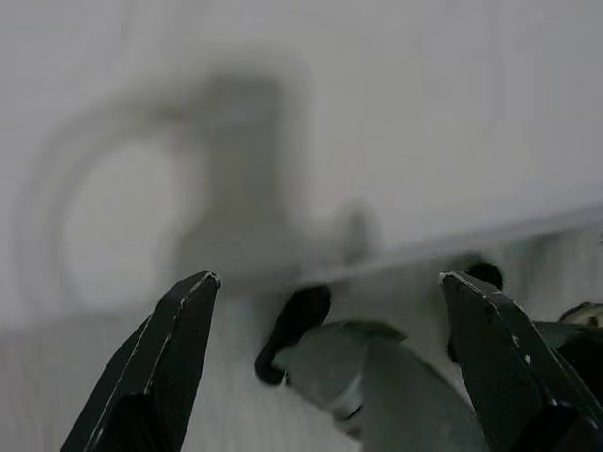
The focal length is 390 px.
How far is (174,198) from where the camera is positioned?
0.185m

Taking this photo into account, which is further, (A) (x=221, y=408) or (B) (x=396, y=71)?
(A) (x=221, y=408)

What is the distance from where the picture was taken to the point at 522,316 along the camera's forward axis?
0.081 meters

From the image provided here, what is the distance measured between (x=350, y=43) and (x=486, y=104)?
0.079m

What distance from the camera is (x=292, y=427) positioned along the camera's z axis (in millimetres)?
677

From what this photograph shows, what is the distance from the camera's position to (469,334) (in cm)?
9.4

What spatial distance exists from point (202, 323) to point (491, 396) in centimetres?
6.8

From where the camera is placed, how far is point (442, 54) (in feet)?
0.647

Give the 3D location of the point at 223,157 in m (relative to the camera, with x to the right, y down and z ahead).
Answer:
(-0.039, -0.032, 0.187)

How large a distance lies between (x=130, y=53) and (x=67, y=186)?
68 mm

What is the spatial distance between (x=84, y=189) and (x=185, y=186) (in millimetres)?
45

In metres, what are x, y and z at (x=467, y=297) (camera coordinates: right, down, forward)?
(0.041, 0.019, 0.096)

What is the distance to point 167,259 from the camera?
19.2 cm

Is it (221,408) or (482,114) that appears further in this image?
(221,408)

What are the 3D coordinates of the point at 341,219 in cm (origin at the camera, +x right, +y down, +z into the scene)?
(1.9, -0.2, 20.3)

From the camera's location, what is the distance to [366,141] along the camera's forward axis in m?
0.197

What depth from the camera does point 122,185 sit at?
180 mm

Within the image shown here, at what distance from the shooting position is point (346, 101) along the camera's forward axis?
0.193 meters

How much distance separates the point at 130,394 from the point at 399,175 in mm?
167

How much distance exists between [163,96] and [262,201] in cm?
6.7

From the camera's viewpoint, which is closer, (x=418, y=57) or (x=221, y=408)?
(x=418, y=57)
